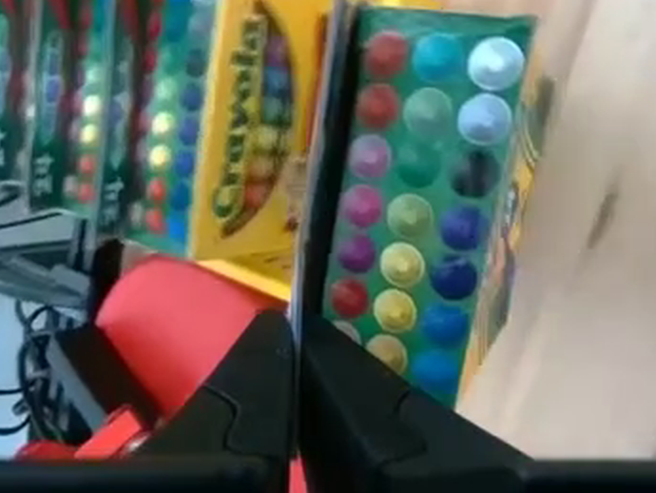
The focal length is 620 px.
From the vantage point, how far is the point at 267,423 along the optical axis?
0.067 m

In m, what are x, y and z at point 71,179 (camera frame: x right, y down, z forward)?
(-0.074, -0.019, 0.170)

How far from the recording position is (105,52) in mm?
152

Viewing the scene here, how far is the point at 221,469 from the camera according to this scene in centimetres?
3.5

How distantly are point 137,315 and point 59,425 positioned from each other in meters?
0.067

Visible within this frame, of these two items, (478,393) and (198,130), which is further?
(478,393)

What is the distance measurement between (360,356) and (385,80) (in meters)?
0.048

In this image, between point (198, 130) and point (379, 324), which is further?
point (198, 130)

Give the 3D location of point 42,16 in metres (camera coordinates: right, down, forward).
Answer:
(-0.079, -0.064, 0.160)

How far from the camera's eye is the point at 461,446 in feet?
0.210

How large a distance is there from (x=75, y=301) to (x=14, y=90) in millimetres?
144

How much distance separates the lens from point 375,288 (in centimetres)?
10.9

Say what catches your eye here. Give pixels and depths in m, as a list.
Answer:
- held box (430, 191): 0.106 m

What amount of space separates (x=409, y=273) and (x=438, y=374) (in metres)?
0.017

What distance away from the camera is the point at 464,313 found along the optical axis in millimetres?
106

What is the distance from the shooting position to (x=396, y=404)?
7.2 centimetres

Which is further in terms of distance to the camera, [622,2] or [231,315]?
[231,315]

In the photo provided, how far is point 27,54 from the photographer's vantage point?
174mm
